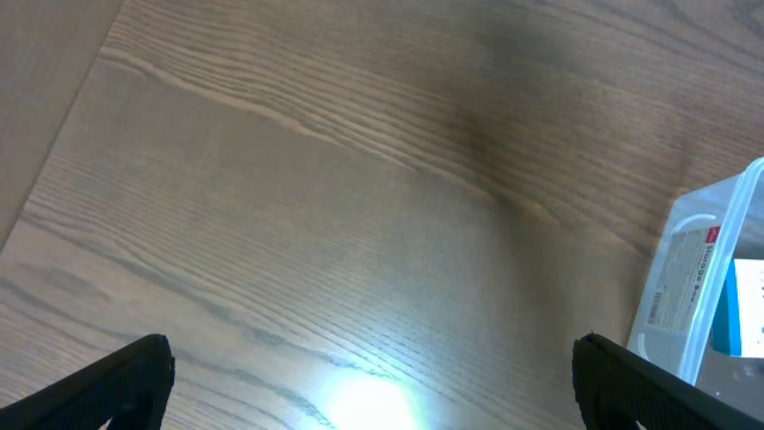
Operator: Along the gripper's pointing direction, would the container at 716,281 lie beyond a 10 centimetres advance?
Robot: Yes.
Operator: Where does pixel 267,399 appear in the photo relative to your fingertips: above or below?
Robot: Below.
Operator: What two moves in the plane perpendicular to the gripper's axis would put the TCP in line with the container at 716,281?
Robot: Right by 227 millimetres / down by 83 millimetres.
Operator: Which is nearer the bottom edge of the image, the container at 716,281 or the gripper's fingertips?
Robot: The gripper's fingertips.
